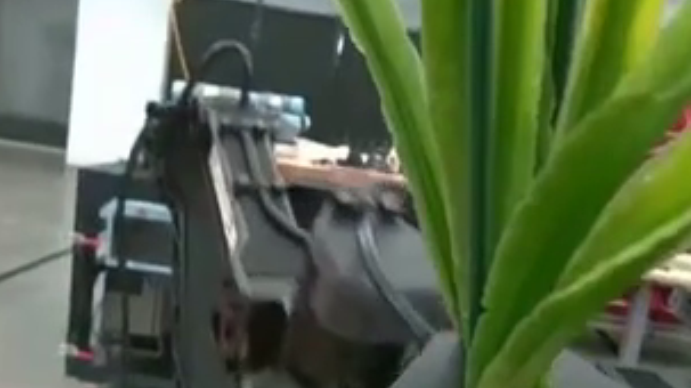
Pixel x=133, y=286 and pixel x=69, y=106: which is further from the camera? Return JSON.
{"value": "pixel x=69, y=106"}
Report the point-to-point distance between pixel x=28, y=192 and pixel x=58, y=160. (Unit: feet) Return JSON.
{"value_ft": 1.4}
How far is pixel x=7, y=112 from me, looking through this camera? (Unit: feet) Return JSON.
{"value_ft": 16.8}
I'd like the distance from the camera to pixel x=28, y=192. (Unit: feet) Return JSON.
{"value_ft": 17.6}
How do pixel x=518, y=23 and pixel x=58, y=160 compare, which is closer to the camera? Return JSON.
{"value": "pixel x=518, y=23"}
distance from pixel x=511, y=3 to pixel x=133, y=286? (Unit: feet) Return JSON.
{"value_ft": 9.2}
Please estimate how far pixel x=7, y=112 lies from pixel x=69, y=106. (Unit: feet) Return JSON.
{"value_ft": 1.3}
